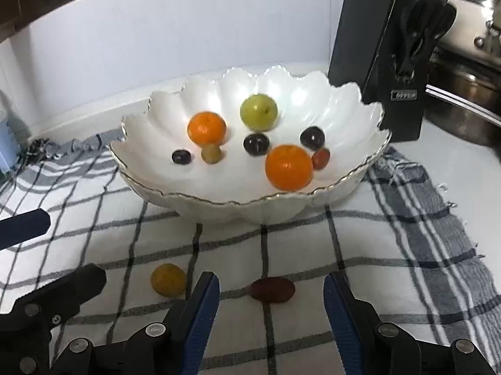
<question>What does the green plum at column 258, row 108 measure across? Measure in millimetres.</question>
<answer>47 millimetres</answer>
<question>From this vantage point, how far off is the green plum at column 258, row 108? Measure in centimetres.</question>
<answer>32.0 centimetres</answer>
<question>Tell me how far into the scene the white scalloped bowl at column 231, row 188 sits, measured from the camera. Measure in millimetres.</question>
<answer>272 millimetres</answer>
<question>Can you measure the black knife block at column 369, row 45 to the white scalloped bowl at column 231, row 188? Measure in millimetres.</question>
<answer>229 millimetres</answer>
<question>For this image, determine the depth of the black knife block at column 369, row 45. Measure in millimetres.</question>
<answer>264 millimetres</answer>
